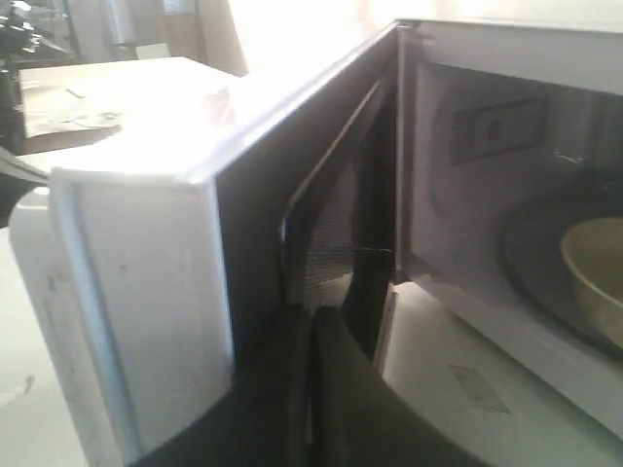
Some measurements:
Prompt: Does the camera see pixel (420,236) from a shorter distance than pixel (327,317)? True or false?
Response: false

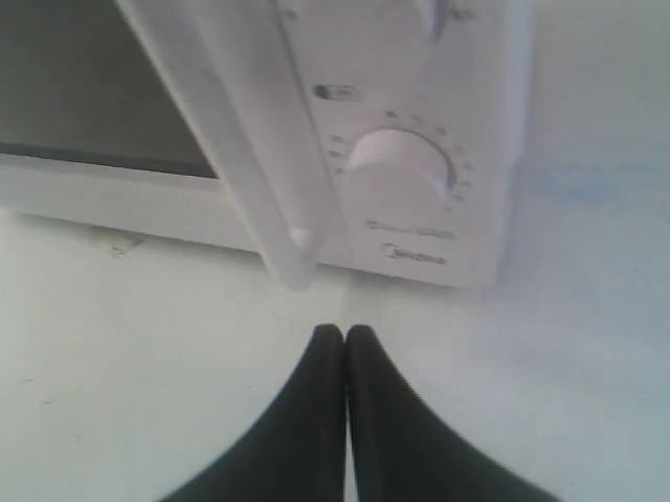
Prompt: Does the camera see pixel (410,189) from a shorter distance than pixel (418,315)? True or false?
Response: true

